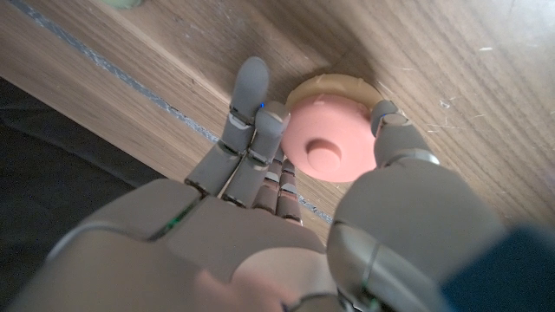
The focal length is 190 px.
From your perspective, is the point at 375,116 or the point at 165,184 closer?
the point at 165,184

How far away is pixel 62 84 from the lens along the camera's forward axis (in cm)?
30.0

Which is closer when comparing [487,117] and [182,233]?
[182,233]

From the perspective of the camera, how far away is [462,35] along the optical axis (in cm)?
10.4

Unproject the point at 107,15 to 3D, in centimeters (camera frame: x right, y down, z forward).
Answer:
(-15.6, -12.4, 17.5)

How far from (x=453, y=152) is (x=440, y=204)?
145 millimetres

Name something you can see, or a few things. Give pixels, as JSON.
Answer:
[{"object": "pink ring", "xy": [329, 149]}]

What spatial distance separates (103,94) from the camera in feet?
0.913

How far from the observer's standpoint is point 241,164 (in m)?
0.103

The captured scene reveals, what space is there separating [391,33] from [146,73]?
236 millimetres

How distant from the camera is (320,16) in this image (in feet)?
0.396

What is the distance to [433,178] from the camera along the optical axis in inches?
2.18

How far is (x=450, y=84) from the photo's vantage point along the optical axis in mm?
123

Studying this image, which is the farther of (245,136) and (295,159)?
(295,159)

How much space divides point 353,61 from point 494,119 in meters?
0.099

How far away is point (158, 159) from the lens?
1.274 feet

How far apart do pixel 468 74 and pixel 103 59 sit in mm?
337

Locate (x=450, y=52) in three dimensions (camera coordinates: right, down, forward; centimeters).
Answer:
(9.8, -5.9, 11.2)
